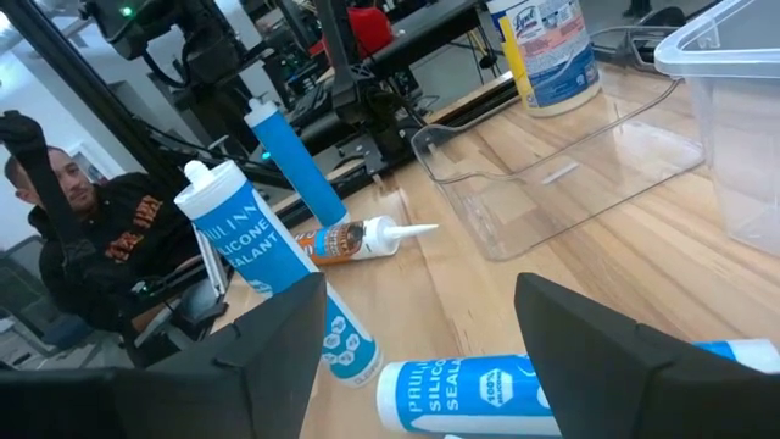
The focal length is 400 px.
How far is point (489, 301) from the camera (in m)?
0.35
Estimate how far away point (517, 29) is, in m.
0.52
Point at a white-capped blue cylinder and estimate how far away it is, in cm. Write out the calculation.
Location: (274, 133)
Edge pixels: (282, 173), (308, 153)
Span in pixels = √((308 − 282)² + (173 − 153)²) = 33 px
True span ≈ 4.9 cm
Distance = focal length × true span / span in pixels = 400 × 4.9 / 33 = 59.4 cm
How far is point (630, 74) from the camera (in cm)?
55.3
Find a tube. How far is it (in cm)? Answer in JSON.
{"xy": [232, 215], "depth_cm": 26.6}
